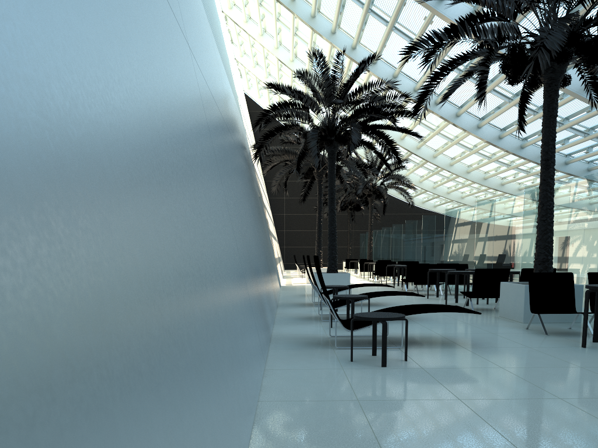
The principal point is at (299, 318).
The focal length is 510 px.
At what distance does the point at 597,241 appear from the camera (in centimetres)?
936

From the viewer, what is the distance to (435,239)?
1955cm

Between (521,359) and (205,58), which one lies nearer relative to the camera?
(521,359)

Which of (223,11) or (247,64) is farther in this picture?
(247,64)

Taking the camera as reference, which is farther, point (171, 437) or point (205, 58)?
point (205, 58)

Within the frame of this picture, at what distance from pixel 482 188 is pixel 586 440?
92.6 feet

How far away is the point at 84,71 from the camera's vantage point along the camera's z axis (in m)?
1.59

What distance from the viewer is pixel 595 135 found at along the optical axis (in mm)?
16720

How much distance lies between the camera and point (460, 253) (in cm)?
1678

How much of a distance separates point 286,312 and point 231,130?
3.59m

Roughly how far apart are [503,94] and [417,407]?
16.5m

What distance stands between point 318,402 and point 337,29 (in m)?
19.3

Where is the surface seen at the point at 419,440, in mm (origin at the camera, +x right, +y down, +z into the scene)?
(757, 767, 3211)

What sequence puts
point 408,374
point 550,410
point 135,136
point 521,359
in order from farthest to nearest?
point 521,359 → point 408,374 → point 550,410 → point 135,136

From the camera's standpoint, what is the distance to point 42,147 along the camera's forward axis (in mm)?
1163

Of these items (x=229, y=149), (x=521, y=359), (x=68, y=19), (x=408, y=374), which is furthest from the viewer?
(x=229, y=149)

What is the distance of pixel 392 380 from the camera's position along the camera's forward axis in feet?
15.5

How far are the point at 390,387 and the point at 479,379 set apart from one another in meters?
0.91

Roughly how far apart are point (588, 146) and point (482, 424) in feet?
63.4

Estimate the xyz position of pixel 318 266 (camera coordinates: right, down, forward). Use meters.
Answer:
(0.24, -0.65, 6.29)

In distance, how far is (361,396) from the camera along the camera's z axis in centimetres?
420

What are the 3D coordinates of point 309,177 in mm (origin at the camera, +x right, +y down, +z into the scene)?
(412, -5693, 20533)

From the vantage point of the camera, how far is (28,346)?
36.0 inches
